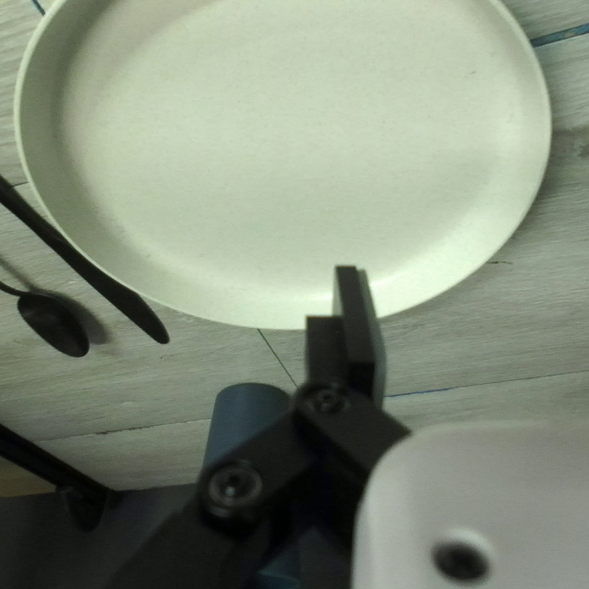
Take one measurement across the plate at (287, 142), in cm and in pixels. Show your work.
True size ≈ 25.0 cm
Edges: (23, 164), (546, 164)
Apparent size = 546 - 23 = 523 px
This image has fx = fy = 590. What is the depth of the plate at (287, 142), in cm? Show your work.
Depth = focal length · true size / apparent size = 590 · 25.0 / 523 = 28.2 cm
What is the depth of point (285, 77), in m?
0.269
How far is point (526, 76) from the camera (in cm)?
25.1
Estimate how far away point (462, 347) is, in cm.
45.4
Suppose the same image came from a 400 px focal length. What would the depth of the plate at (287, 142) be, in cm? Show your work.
Depth = focal length · true size / apparent size = 400 · 25.0 / 523 = 19.1 cm
